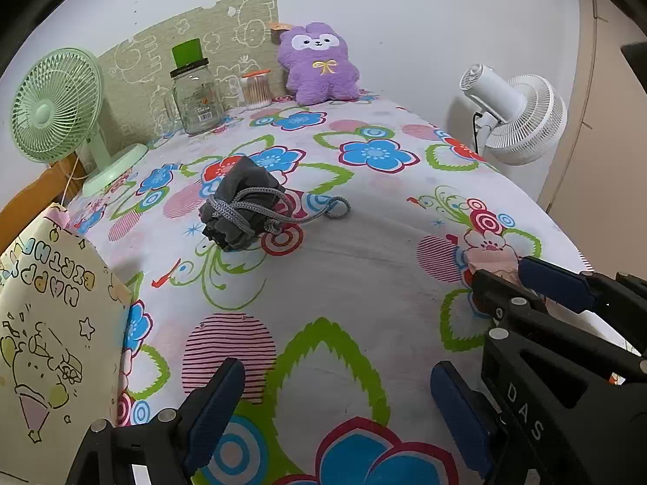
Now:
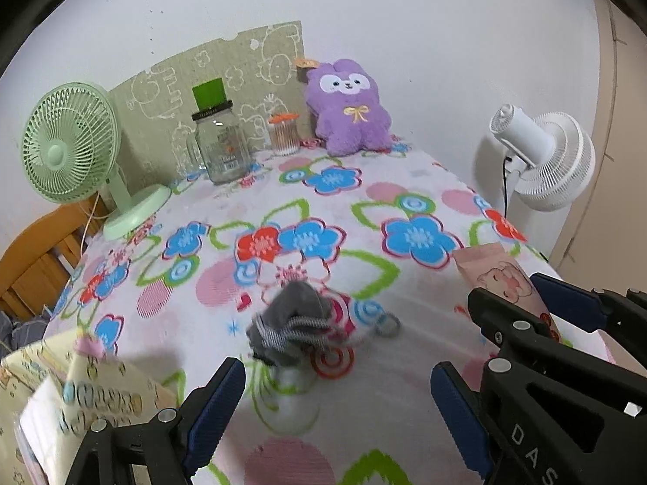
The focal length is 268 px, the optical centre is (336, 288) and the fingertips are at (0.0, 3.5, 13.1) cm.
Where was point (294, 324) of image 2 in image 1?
[243, 194]
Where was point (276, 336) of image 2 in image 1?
[226, 205]
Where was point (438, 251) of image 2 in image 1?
[393, 162]
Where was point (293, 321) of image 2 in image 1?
[243, 192]
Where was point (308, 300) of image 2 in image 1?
[257, 170]
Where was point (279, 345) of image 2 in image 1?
[228, 213]
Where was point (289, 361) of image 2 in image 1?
[238, 234]
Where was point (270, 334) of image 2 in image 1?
[221, 204]
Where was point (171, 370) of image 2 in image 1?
[132, 274]
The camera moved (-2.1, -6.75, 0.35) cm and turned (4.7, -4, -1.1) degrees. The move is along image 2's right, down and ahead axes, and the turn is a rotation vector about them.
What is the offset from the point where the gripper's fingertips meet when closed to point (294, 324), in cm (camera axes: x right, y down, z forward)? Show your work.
Match in image 1: (243, 194)
Lens distortion: too large to triangulate
Depth ≈ 15.4 cm
Right of the camera = (x − centre x) × depth ÷ focal length = (294 − 336) × 15.4 ÷ 268 = -2.4 cm
Down from the camera = (y − centre y) × depth ÷ focal length = (324 − 288) × 15.4 ÷ 268 = 2.1 cm
Offset = (right, down, depth) − fingertips = (-2.4, 2.1, 15.4) − (0.0, 3.5, 13.1) = (-2.4, -1.4, 2.3) cm
Would closing now pinch that exact spot? no
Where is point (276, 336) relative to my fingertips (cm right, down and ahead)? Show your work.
Match in image 1: (226, 205)
Lens distortion: too large to triangulate
Depth ≈ 15.3 cm
Right of the camera = (x − centre x) × depth ÷ focal length = (276 − 336) × 15.3 ÷ 268 = -3.4 cm
Down from the camera = (y − centre y) × depth ÷ focal length = (336 − 288) × 15.3 ÷ 268 = 2.7 cm
Offset = (right, down, depth) − fingertips = (-3.4, 2.7, 15.3) − (0.0, 3.5, 13.1) = (-3.4, -0.8, 2.2) cm
Would closing now pinch that exact spot? no
